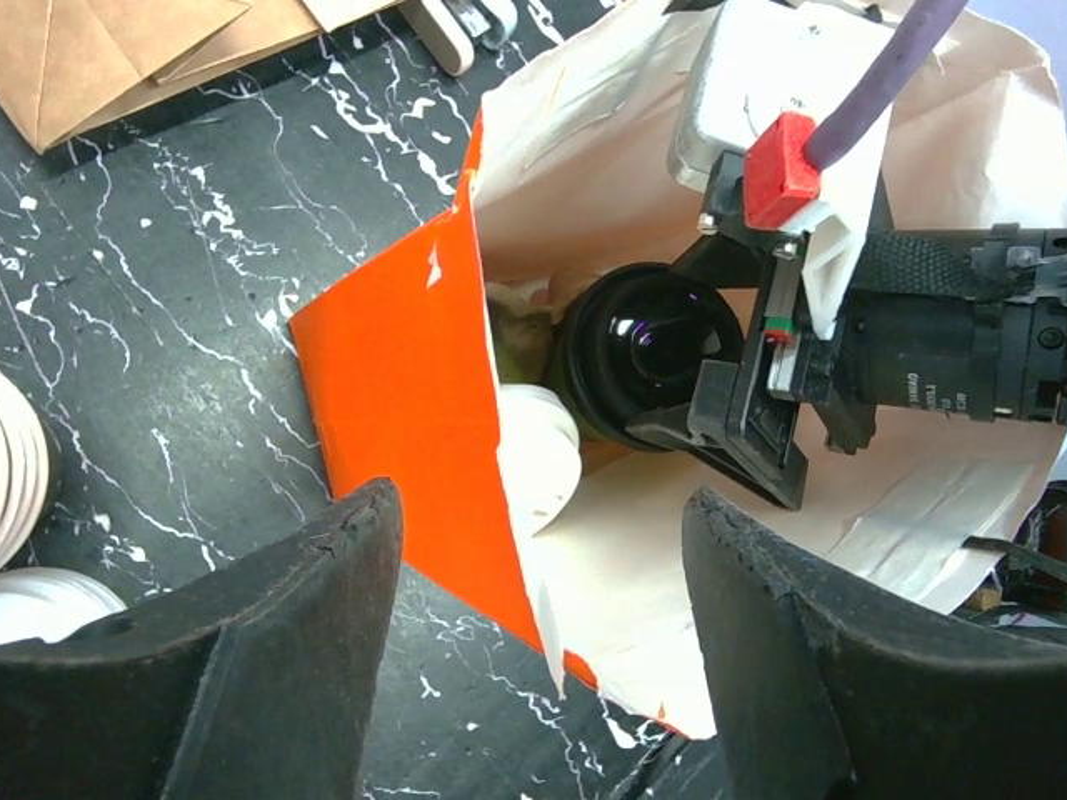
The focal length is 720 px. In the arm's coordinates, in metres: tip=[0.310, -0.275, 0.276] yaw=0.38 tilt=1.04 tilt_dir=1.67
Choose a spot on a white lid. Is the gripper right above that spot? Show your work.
White lid: at (539, 459)
Spot straight below the gripper: (337, 486)
Gap right in the image: about 0.066 m
Gap up in the image: about 0.012 m
Image right, in the arm's axes = (cos(yaw), sin(yaw)) = (cos(0.38), sin(0.38)) = (0.929, 0.371)
Image up, in the arm's axes = (-sin(yaw), cos(yaw)) = (-0.371, 0.929)
Move = gap right * image right + gap up * image up = 0.066 * (0.929, 0.371) + 0.012 * (-0.371, 0.929) = (0.057, 0.036) m
New position = tip + move = (0.310, -0.275) + (0.057, 0.036) = (0.367, -0.239) m
Length of the move = sqrt(0.057^2 + 0.036^2) = 0.067 m
Lined up (within 0.02 m)? 0.067 >= 0.02, so no
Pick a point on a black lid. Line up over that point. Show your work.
Black lid: at (649, 340)
Spot straight below the gripper: (337, 486)
Gap right in the image: about 0.112 m
Gap up in the image: about 0.065 m
Image right, in the arm's axes = (cos(yaw), sin(yaw)) = (cos(0.38), sin(0.38)) = (0.929, 0.371)
Image up, in the arm's axes = (-sin(yaw), cos(yaw)) = (-0.371, 0.929)
Move = gap right * image right + gap up * image up = 0.112 * (0.929, 0.371) + 0.065 * (-0.371, 0.929) = (0.080, 0.102) m
New position = tip + move = (0.310, -0.275) + (0.080, 0.102) = (0.390, -0.173) m
Length of the move = sqrt(0.080^2 + 0.102^2) = 0.130 m
Already lined up (within 0.02 m)? 0.130 >= 0.02, so no
